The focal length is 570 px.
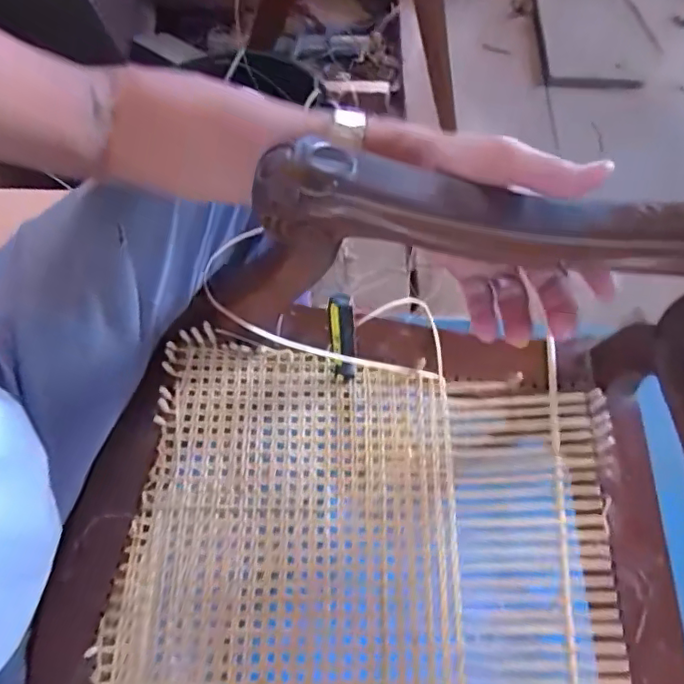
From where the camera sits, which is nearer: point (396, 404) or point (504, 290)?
point (504, 290)

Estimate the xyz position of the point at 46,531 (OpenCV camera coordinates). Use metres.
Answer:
(-0.212, 0.136, 0.408)

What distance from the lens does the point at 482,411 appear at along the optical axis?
54.9cm

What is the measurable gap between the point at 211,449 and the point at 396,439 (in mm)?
172

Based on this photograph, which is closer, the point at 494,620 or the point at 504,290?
the point at 504,290

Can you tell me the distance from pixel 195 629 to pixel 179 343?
25.1 cm

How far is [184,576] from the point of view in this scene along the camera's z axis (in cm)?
48.9

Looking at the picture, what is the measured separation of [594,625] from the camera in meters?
0.48

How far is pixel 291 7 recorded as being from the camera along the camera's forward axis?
131.1 cm

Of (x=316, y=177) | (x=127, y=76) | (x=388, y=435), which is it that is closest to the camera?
(x=316, y=177)

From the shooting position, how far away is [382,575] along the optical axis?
0.49 m

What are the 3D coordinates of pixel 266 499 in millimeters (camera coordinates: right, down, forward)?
(-68, 142, 513)

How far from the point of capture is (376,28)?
1.31 meters

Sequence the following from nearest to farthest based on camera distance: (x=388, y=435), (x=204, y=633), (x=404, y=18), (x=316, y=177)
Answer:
(x=316, y=177) → (x=204, y=633) → (x=388, y=435) → (x=404, y=18)

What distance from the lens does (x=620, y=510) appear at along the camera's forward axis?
0.52 meters

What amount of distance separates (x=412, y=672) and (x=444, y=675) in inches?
1.02

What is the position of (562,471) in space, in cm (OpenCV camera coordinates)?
(20.5, 12.0, 52.9)

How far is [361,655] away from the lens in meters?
0.47

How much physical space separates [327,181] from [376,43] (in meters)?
1.15

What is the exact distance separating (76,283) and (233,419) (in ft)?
0.60

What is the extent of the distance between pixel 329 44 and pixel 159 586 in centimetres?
124.5

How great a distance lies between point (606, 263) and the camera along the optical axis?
35.7 cm

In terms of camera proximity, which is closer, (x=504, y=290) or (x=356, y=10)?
(x=504, y=290)
